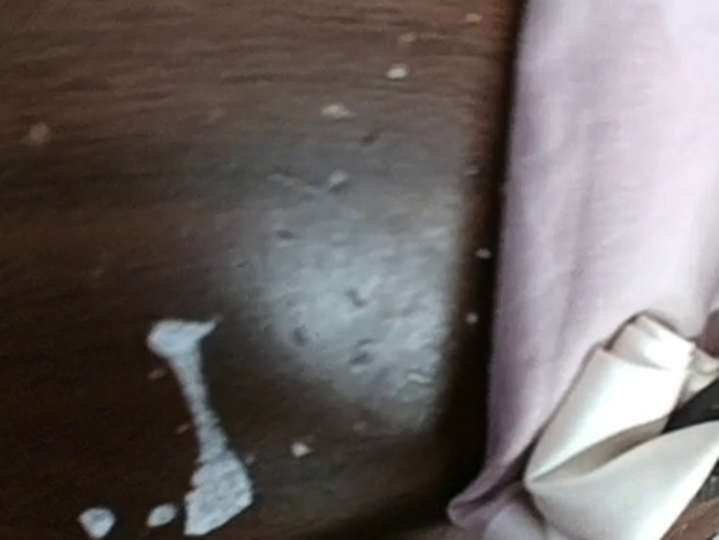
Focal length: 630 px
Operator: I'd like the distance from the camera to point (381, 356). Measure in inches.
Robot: 4
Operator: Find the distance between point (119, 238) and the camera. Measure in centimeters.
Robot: 7
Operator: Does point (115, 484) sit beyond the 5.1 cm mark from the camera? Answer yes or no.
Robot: Yes
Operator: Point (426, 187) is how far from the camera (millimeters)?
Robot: 86
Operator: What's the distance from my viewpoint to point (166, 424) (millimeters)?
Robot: 77
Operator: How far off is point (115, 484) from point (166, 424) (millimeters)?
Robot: 11
